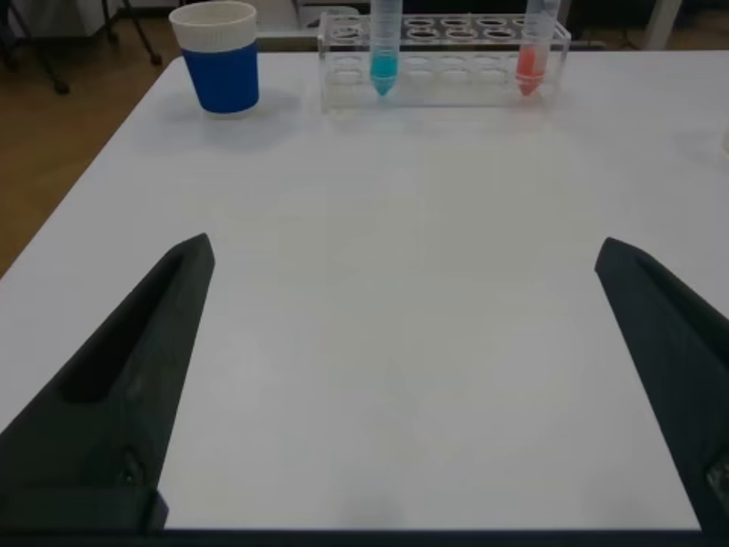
Q: Distance from camera to the point at column 87, row 142 minus distance to the red tube at pixel column 530, row 55: what is it, in millimeters? Answer in a sentence.
A: The extra depth of the point at column 87, row 142 over the red tube at pixel column 530, row 55 is 1459 mm.
Q: Depth check: which is nearer the camera, the point at column 722, row 170 or the point at column 700, row 272? Answer in a sentence.
A: Of the point at column 722, row 170 and the point at column 700, row 272, nearest the camera position is the point at column 700, row 272.
Q: The point at column 298, row 517 or the point at column 333, row 404: which one is farther away from the camera? Answer in a sentence.
A: In this photo, of the point at column 298, row 517 and the point at column 333, row 404, the more distant one is the point at column 333, row 404.
Q: Taking depth into account, what's the distance between the red tube at pixel column 530, row 55 and the point at column 299, row 432, in millimeters? Answer in a sentence.
A: Measured point to point, the red tube at pixel column 530, row 55 and the point at column 299, row 432 are 408 mm apart.
Q: Which would the camera see as farther away: the point at column 435, row 175 or the point at column 299, row 432? Answer in a sentence.
A: In this photo, of the point at column 435, row 175 and the point at column 299, row 432, the more distant one is the point at column 435, row 175.
Q: Between the point at column 722, row 170 and the point at column 435, row 175, how far is it, in millimeters? Answer in a sentence.
A: The real-world distance between the point at column 435, row 175 and the point at column 722, row 170 is approximately 249 mm.
